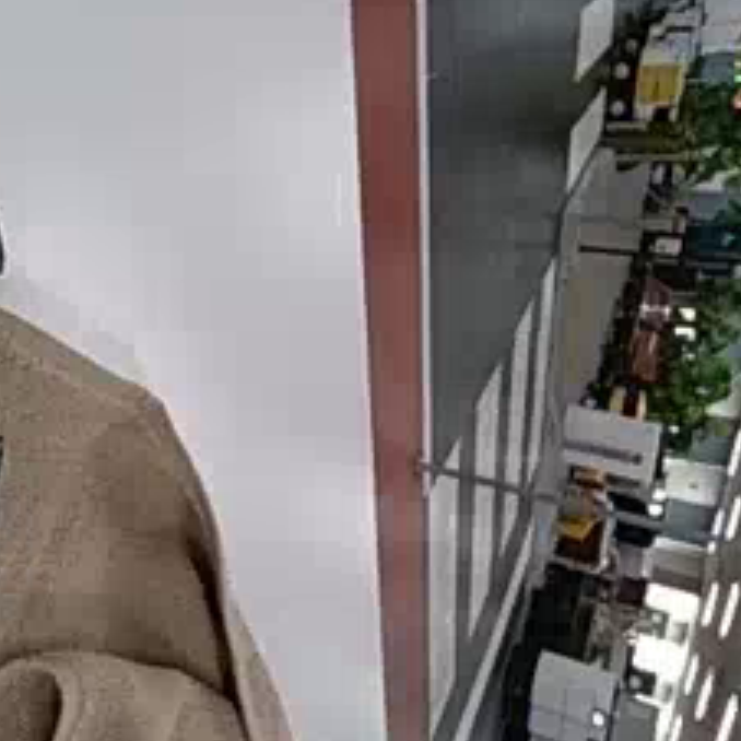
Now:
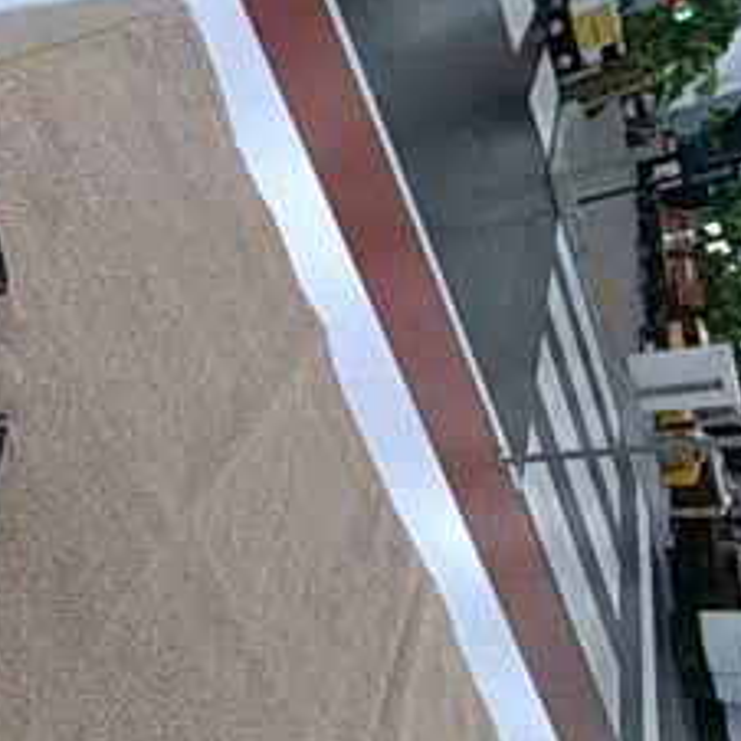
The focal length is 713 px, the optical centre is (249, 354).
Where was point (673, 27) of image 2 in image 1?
[728, 112]
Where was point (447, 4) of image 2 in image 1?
[530, 11]
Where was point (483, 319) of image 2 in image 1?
[452, 329]
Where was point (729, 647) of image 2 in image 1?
[555, 688]
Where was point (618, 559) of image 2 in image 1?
[489, 584]
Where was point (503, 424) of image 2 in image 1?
[433, 433]
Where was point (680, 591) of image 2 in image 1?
[532, 629]
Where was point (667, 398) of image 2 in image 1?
[587, 455]
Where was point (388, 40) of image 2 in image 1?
[462, 28]
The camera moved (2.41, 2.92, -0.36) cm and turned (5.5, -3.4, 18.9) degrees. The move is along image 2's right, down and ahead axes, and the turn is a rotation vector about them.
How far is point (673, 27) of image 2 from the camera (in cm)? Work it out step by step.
Match in image 1: (728, 112)
Lens distortion: small
Corrected for the turn = (728, 112) rotated by (-5.5, 3.4, -18.9) degrees = (676, 30)
Disparity in x = 676 − 673 = 3 px, too small to triangulate
Depth ≈ 755.7 cm
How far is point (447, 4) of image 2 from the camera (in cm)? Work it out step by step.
Match in image 1: (530, 11)
Lens distortion: small
Corrected for the turn = (530, 11) rotated by (-5.5, 3.4, -18.9) degrees = (452, 9)
Disparity in x = 452 − 447 = 5 px, too small to triangulate
Depth ≈ 429.0 cm
